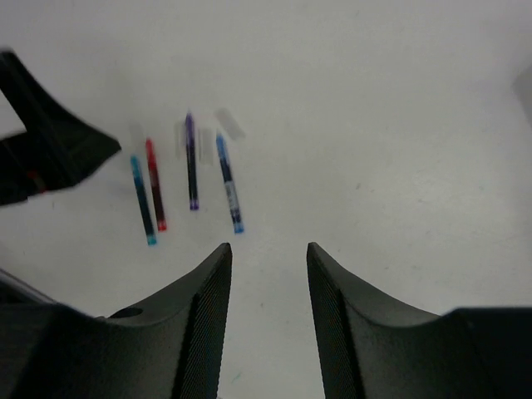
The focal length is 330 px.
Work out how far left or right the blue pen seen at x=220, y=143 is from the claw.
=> 5.8 centimeters left
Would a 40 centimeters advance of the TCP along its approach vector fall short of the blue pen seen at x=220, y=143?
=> No
